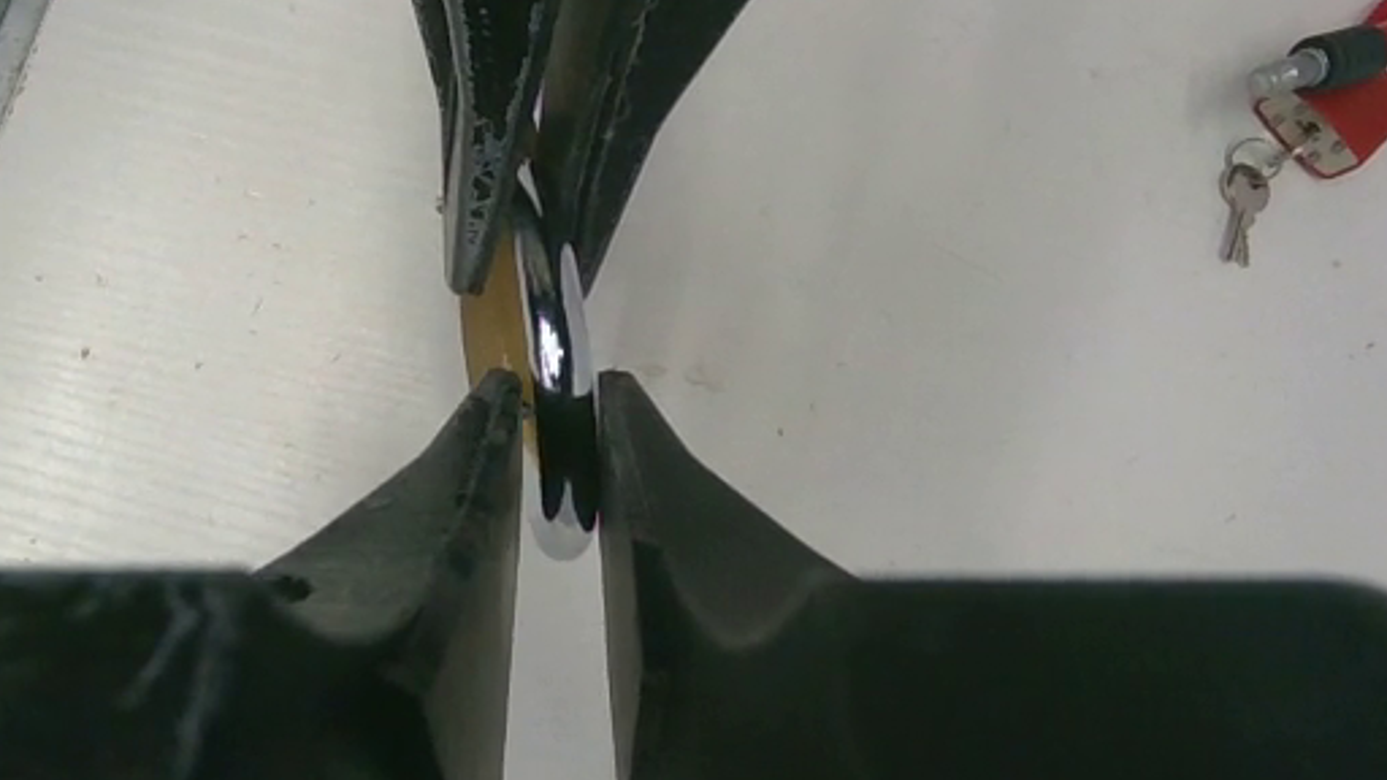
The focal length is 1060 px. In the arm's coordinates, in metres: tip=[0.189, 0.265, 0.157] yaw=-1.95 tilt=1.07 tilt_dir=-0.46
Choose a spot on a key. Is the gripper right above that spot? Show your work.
Key: pixel (1244, 182)
Going straight down, the gripper lands at: (560, 394)
Offset right in the image ≈ 0.236 m
Offset up in the image ≈ 0.078 m
Image right, in the arm's axes = (cos(yaw), sin(yaw)) = (cos(-1.95), sin(-1.95)) = (-0.370, -0.929)
Image up, in the arm's axes = (-sin(yaw), cos(yaw)) = (0.929, -0.370)
Move = offset right × image right + offset up × image up = 0.236 × (-0.370, -0.929) + 0.078 × (0.929, -0.370) = (-0.015, -0.248) m
New position = tip + move = (0.189, 0.265) + (-0.015, -0.248) = (0.174, 0.017) m
Distance to move = √((-0.015)² + (-0.248)²) = 0.248 m
Lined up (within 0.02 m)? 0.248 ≥ 0.02, so no
